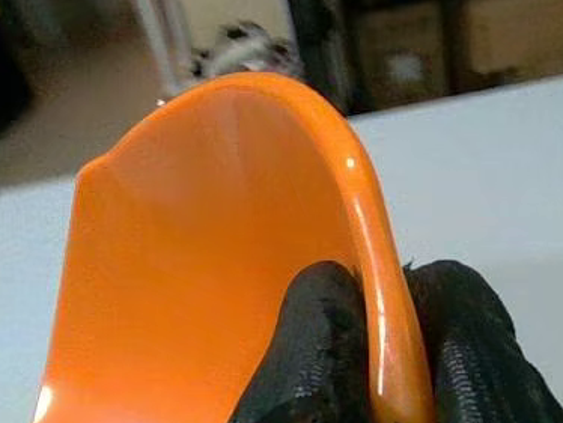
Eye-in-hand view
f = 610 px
Query: farther from camera: the point at <432, 285> or the point at <110, 268>? Reply in plain English.
Result: The point at <110, 268>, by depth.
Query: farther from camera: the point at <259, 214> or the point at <502, 381>? Reply in plain English.
Result: The point at <259, 214>, by depth.
Query: farther from camera: the point at <465, 342> or the point at <252, 89>? Reply in plain English.
Result: The point at <252, 89>, by depth.
Query: Compute the depth of the point at <384, 318> in camera coordinates. Measure in millimetres. A rough figure will do. Reply in plain English.
Result: Maybe 70 millimetres.
Query: need distance the point at <384, 318> to the point at <110, 268>
Measure in millimetres. A rough figure will do. Reply in plain English.
Result: Roughly 139 millimetres in a straight line.
